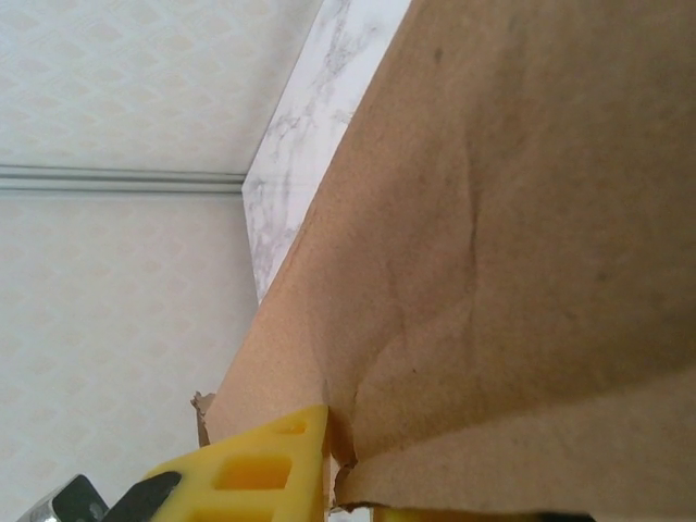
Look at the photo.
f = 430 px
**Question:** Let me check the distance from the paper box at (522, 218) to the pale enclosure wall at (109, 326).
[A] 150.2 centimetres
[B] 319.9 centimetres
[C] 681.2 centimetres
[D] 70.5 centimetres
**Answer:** D

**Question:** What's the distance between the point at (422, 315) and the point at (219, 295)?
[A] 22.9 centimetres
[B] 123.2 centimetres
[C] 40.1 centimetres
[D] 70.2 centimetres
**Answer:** D

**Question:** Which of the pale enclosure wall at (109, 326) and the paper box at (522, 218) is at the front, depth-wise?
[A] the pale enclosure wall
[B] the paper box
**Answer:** B

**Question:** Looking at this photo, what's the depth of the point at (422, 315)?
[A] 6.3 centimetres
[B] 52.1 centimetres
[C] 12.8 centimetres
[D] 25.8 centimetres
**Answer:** A

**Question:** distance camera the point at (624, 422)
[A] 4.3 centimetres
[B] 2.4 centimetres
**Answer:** A

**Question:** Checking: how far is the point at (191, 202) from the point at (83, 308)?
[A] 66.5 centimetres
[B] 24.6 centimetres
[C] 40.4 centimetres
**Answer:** B

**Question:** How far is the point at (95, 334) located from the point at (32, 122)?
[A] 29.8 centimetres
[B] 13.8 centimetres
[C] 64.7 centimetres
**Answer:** A

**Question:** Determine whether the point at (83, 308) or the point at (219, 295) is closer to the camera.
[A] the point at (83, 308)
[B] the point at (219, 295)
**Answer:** A

